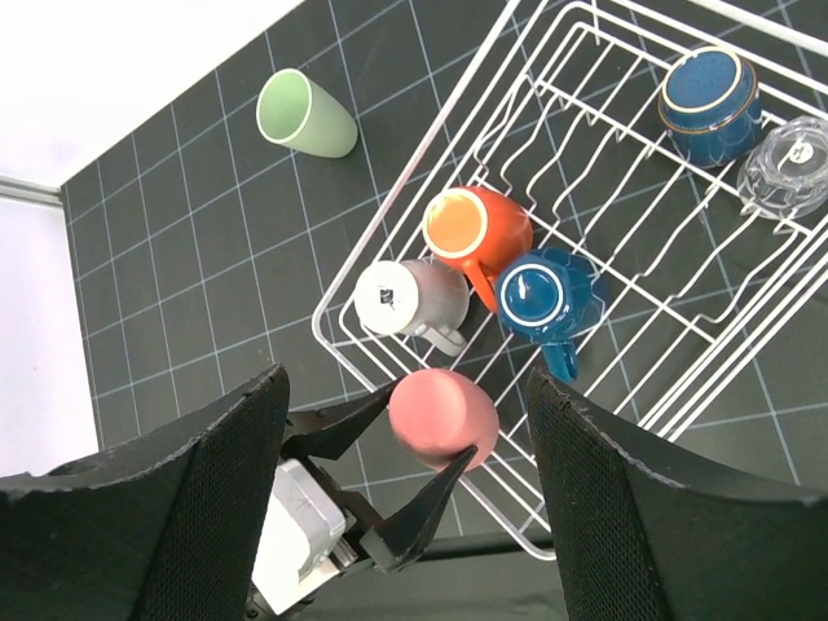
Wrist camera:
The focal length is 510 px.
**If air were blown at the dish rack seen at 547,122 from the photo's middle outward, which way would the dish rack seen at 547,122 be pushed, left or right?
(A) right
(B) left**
A

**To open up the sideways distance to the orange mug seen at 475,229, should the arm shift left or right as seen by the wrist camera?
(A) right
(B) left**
B

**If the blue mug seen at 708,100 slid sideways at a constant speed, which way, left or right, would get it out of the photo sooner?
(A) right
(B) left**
A

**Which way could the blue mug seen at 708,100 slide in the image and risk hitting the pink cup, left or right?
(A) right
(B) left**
B

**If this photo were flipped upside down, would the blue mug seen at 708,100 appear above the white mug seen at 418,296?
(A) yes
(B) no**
B

